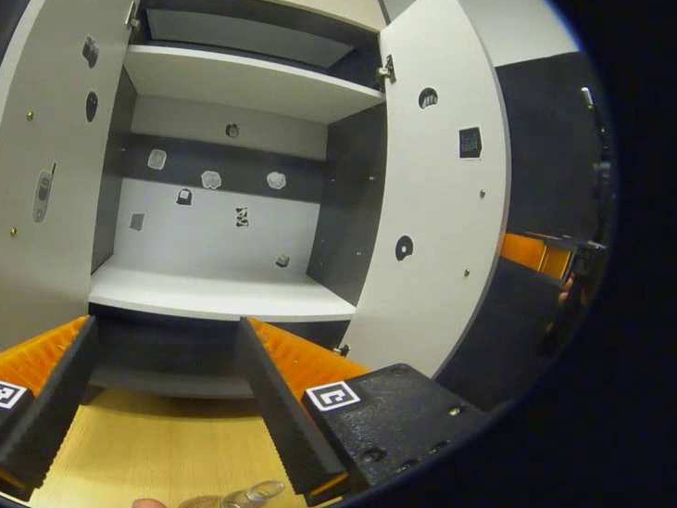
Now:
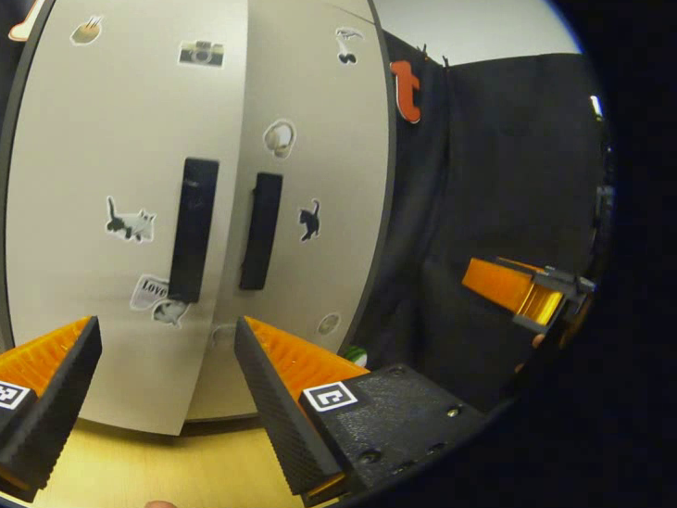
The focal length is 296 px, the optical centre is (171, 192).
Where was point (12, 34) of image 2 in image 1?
hidden
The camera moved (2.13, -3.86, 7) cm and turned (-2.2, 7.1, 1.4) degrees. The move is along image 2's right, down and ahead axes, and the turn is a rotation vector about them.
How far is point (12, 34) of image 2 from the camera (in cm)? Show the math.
Match in image 1: hidden, so can't triangulate
Depth by eye ≈ 57.1 cm
